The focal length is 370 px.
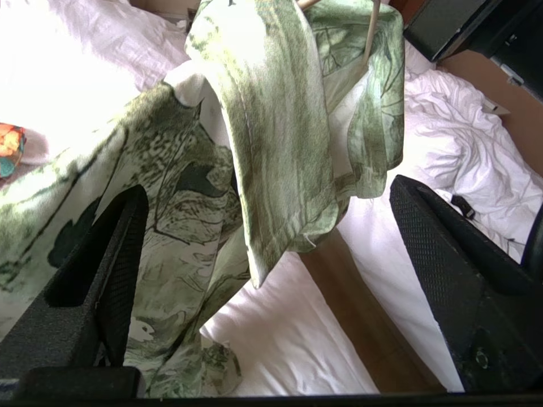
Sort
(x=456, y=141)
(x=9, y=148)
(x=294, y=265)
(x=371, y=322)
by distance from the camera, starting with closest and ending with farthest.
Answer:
(x=9, y=148)
(x=294, y=265)
(x=456, y=141)
(x=371, y=322)

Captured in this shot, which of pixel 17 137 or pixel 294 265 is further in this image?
pixel 294 265

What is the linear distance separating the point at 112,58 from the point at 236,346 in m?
0.736

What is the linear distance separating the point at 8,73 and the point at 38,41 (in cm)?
9.6

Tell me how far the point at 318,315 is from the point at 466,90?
1288 millimetres

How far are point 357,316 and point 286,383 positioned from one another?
99.8cm

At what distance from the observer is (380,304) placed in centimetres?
155.2

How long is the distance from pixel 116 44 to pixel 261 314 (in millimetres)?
746

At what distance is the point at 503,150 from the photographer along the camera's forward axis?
1.453 metres

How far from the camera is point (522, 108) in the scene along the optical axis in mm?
2474

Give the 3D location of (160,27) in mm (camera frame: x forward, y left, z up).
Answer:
(1029, 323, 511)

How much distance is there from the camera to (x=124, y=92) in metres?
0.885

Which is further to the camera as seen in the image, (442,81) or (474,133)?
(442,81)

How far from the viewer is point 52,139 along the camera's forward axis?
0.811 m

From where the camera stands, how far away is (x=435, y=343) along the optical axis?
4.048 ft

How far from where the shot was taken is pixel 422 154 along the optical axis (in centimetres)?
130.3

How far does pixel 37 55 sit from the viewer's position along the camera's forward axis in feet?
2.468

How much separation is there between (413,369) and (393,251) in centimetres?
51.4

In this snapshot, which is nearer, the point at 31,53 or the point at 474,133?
the point at 31,53

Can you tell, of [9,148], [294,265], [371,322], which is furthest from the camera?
[371,322]

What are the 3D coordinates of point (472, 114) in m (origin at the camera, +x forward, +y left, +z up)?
(1.533, -0.797, 0.358)

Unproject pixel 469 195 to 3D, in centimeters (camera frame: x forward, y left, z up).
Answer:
(138.3, -71.3, 2.8)

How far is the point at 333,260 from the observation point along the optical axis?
1.752 m
